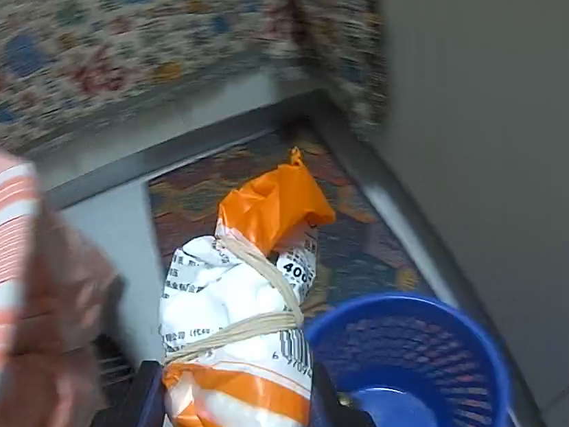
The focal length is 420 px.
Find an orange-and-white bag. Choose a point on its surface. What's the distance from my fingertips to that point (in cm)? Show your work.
Where the fingertips would meet: pixel (232, 368), depth ≈ 12.9 cm
Orange-and-white bag: pixel (236, 378), depth ≈ 9.8 cm
Ahead = object depth − fingertip depth = 9.8 − 12.9 = -3.1 cm
Right of the fingertips ≈ 0.1 cm
Down from the fingertips ≈ -0.6 cm
Total distance = √(ahead² + right² + down²) = √((-3.1)² + 0.1² + (-0.6)²) = 3.2 cm
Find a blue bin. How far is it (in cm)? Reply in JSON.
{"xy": [411, 360], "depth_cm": 49.4}
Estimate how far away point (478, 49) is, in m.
0.366
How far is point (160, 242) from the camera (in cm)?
93.4
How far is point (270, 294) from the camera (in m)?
0.108
